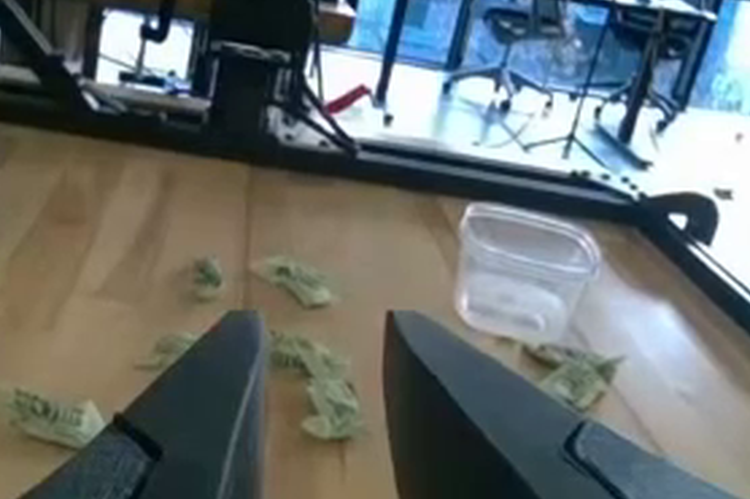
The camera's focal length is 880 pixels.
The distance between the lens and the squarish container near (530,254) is 53.4 cm.
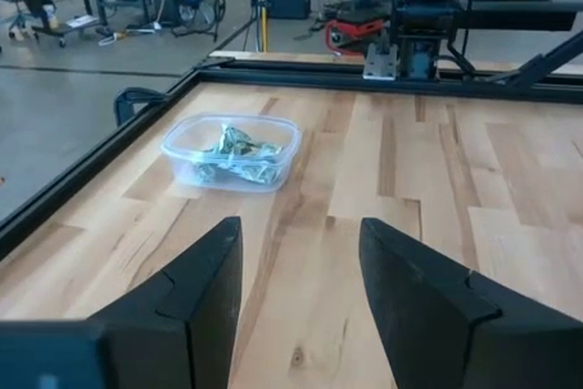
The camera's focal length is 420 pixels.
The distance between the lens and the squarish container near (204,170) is 43.9 cm.
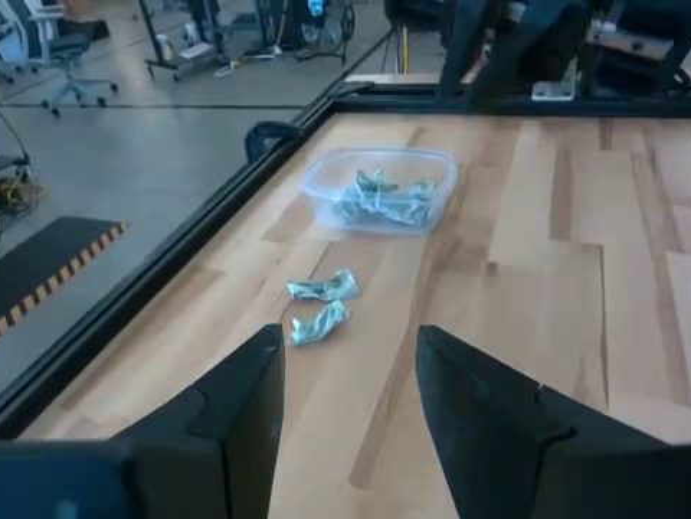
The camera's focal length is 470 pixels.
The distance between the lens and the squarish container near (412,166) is 48.9 cm.
